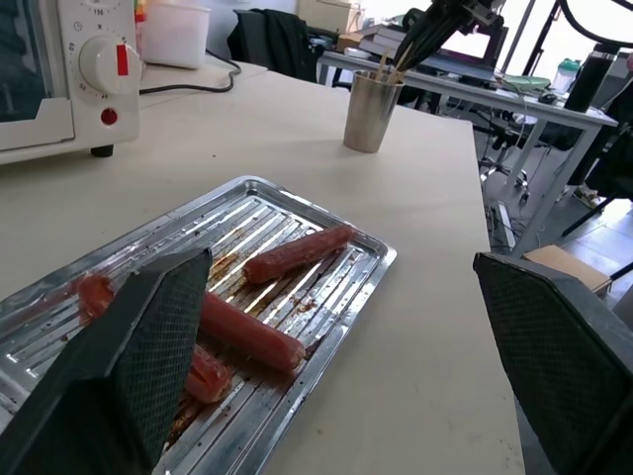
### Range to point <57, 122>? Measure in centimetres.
28 centimetres

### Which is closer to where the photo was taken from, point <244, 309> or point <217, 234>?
point <244, 309>

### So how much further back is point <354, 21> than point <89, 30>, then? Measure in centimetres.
132 centimetres

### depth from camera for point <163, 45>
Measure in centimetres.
62 centimetres

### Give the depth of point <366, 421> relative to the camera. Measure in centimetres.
17 centimetres

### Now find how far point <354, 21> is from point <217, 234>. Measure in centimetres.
162 centimetres

